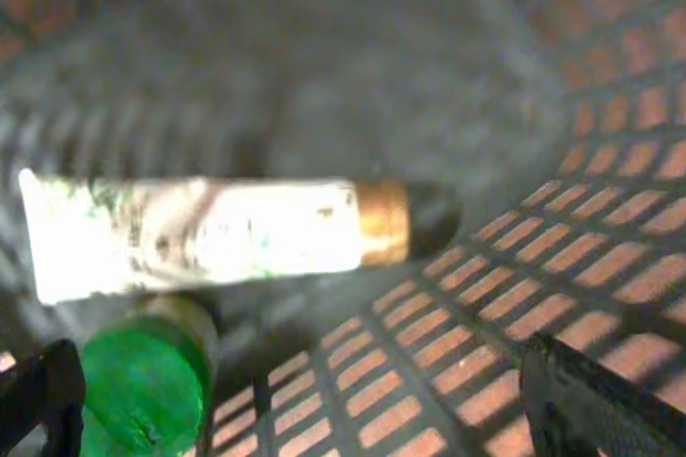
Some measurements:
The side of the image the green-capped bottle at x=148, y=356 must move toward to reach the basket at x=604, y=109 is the right.
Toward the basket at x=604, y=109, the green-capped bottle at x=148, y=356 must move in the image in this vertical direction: up.
